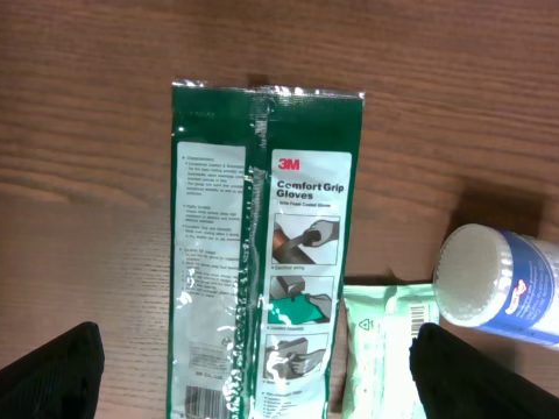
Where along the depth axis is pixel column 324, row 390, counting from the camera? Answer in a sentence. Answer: The image puts pixel column 324, row 390 at a depth of 32 cm.
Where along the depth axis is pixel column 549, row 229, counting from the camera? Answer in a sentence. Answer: The image puts pixel column 549, row 229 at a depth of 33 cm.
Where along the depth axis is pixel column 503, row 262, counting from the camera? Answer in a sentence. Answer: The image puts pixel column 503, row 262 at a depth of 25 cm.
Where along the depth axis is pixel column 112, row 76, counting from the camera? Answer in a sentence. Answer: The image puts pixel column 112, row 76 at a depth of 26 cm.
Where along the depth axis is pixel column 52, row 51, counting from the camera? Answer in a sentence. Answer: The image puts pixel column 52, row 51 at a depth of 26 cm.
